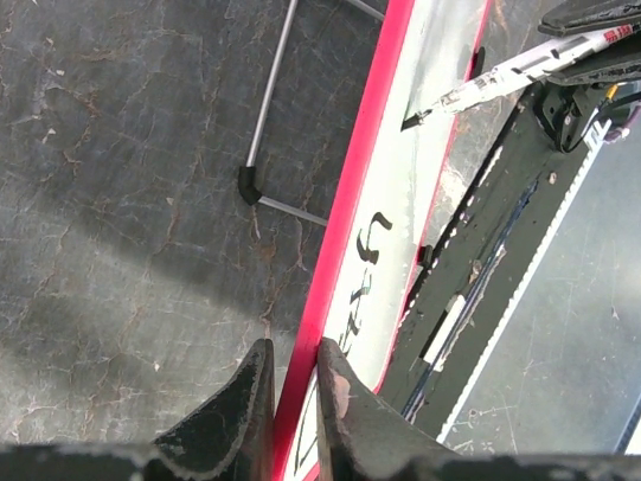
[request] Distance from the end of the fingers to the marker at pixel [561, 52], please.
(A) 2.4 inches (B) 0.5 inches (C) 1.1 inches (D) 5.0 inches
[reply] D
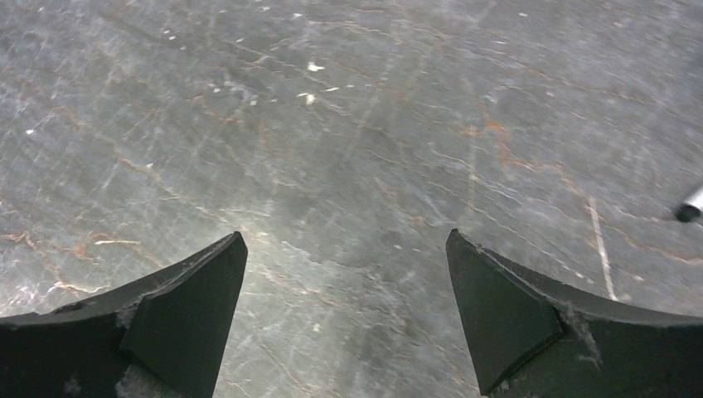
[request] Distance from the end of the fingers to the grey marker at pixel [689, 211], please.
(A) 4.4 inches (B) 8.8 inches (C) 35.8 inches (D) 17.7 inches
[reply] B
